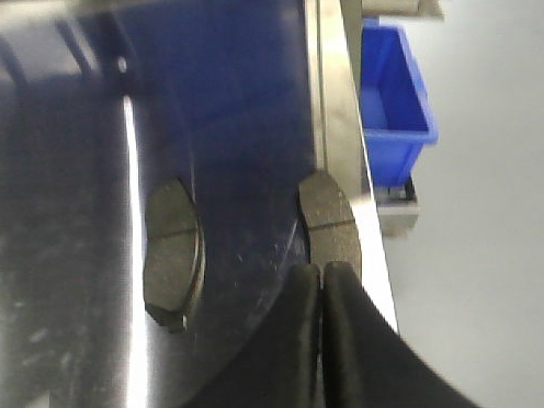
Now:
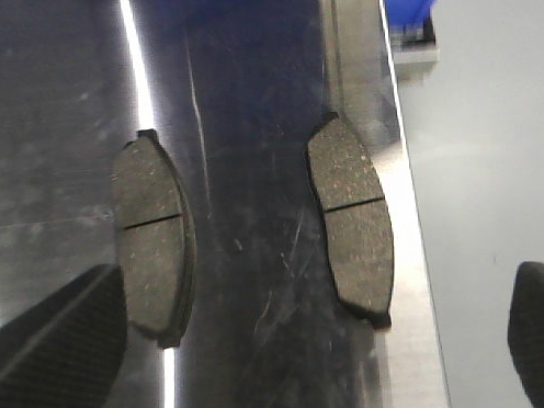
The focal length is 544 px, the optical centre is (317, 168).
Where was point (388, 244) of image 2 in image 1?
[357, 251]
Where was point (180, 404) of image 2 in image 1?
[181, 373]
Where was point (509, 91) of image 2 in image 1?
[489, 253]
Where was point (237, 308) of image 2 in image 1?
[235, 302]
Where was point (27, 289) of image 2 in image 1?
[65, 287]
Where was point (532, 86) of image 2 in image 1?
[510, 249]
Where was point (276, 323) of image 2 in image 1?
[266, 313]
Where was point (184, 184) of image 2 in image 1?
[200, 215]
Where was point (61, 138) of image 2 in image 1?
[108, 184]
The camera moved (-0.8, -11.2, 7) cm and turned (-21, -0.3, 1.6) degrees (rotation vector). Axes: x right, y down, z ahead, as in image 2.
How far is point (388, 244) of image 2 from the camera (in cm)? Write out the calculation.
Same point in image 1: (357, 251)
Lens distortion: small
With the camera's turn undone = (357, 251) rotated by (21, 0.3, -1.6) degrees = (360, 48)
Shift in y = 48 - 244 = -196 px
Pixels from centre = 48 - 168 = -120 px
Depth = (focal length · move down - pixels from centre · move ahead) / shift = (544 · (-11.2) - (-120) · 7) / (-196) = (-6092.8 - (-840)) / (-196) = -5252.8 / (-196) = 26.8 cm
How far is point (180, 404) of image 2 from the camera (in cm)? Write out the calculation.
Same point in image 1: (181, 373)
Lens distortion: small
With the camera's turn undone = (181, 373) rotated by (21, 0.3, -1.6) degrees = (196, 168)
Shift in y = 168 - 404 = -236 px
Pixels from centre = 168 - 168 = 0 px
Depth = (focal length · move down - pixels from centre · move ahead) / shift = (544 · (-11.2) - 0 · 7) / (-236) = (-6092.8 - 0) / (-236) = -6092.8 / (-236) = 25.8 cm
